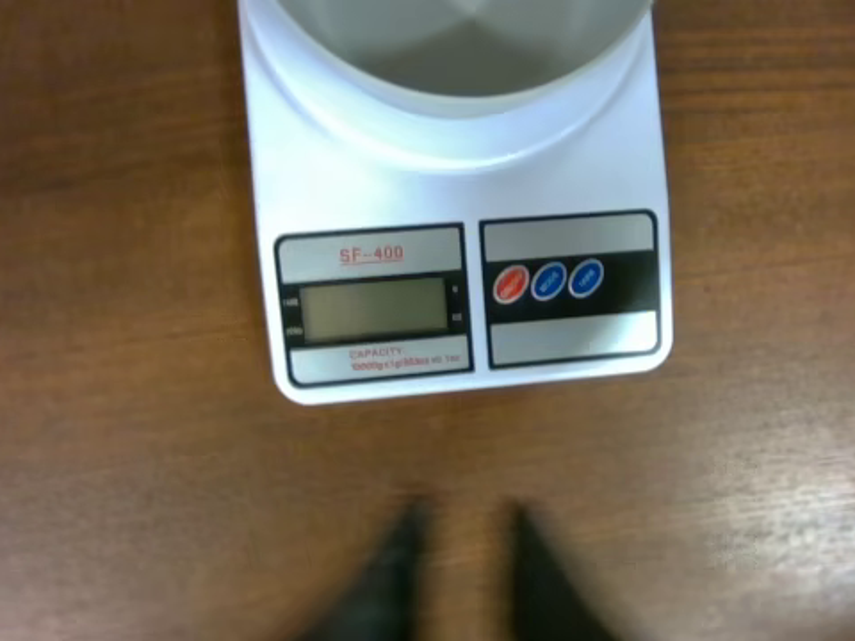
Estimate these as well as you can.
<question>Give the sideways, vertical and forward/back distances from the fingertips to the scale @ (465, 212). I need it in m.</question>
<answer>Left 0.003 m / up 0.014 m / forward 0.137 m</answer>
